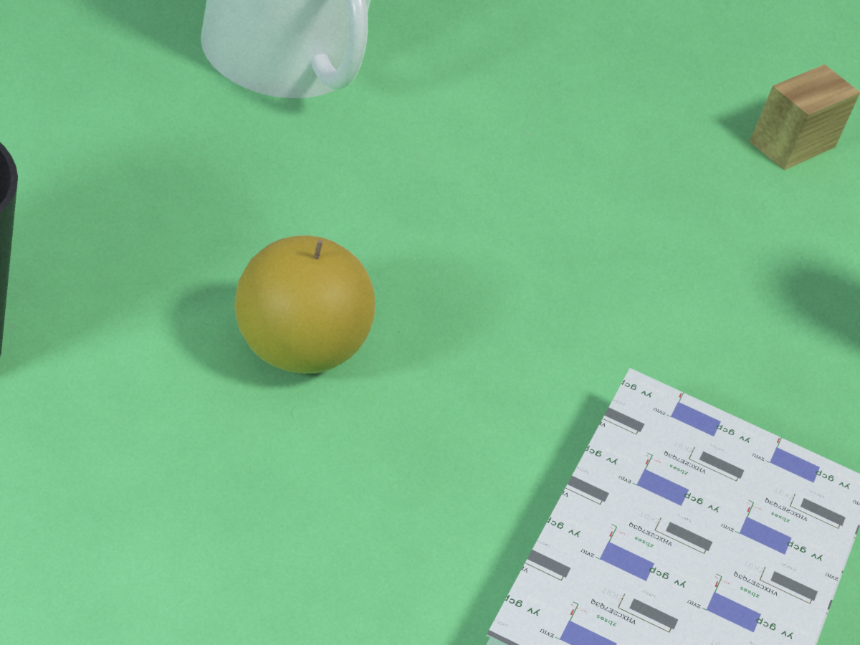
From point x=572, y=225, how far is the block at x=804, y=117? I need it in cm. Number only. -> 16
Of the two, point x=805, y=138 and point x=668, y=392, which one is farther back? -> point x=805, y=138
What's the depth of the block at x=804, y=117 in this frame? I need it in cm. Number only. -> 113
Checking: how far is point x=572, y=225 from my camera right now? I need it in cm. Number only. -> 108
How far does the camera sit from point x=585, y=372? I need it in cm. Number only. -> 100
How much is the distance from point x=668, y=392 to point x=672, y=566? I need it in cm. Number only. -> 11
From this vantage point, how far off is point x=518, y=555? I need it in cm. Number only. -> 91
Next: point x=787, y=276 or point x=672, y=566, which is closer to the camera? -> point x=672, y=566
